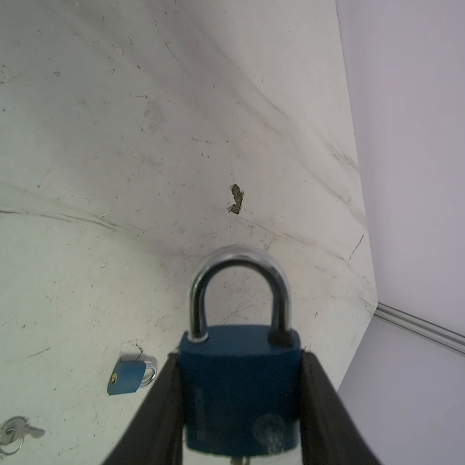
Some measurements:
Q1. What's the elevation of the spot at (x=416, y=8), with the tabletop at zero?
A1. Roughly 3.5 inches.

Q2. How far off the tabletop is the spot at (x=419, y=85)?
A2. Roughly 3.7 inches.

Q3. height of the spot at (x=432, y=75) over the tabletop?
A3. Roughly 4.3 inches.

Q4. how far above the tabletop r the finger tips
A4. Roughly 6.5 inches.

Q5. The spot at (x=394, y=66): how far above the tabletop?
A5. Roughly 2.4 inches.

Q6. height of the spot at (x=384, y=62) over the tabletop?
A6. Roughly 1.9 inches.

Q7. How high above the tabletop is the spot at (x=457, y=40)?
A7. Roughly 5.3 inches.

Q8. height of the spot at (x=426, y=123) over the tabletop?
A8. Roughly 4.0 inches.

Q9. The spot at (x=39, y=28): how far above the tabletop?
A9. Roughly 0.0 inches.

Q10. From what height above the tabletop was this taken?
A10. Roughly 8.7 inches.

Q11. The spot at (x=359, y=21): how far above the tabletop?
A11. Roughly 0.8 inches.

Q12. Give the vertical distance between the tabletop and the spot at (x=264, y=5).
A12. Roughly 0.0 inches.

